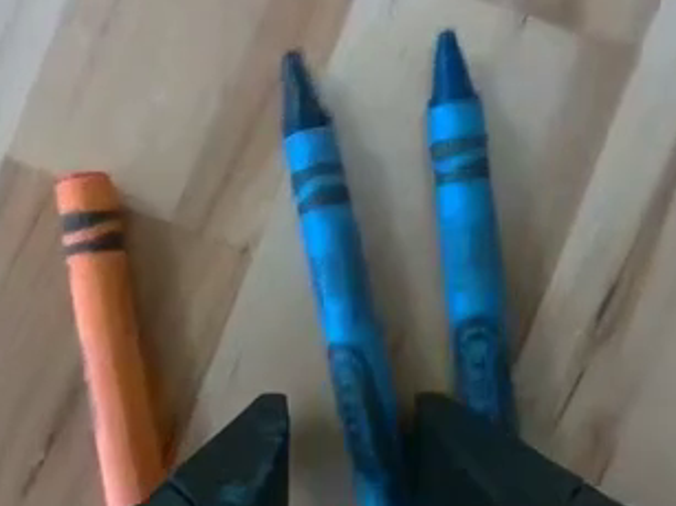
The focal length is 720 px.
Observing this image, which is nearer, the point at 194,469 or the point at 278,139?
the point at 194,469

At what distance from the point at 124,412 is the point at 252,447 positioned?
0.03 meters

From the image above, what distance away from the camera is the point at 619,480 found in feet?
0.36

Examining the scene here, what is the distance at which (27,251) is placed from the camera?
11.3 cm

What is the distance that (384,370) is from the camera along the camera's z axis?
10.7 centimetres

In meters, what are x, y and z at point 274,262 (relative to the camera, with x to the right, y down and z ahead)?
(-0.010, 0.002, 0.112)

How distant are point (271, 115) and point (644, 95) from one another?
57 millimetres

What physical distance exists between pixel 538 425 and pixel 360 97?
0.06 metres

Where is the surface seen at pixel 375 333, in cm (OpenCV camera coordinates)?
(0.5, 1.2, 10.7)

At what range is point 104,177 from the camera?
11.0 centimetres

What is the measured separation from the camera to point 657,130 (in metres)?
0.11

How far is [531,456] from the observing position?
0.08m

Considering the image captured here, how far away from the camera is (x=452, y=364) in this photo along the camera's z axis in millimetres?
109

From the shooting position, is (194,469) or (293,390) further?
(293,390)

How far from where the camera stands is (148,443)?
10.6cm

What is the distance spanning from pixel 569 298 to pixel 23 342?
8.6cm

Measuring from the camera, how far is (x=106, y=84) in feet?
0.38

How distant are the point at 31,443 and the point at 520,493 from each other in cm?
7.8

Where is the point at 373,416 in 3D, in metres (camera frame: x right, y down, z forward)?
(0.005, 0.024, 0.105)

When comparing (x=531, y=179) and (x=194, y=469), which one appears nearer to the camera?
(x=194, y=469)

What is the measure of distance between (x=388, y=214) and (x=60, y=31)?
60 mm
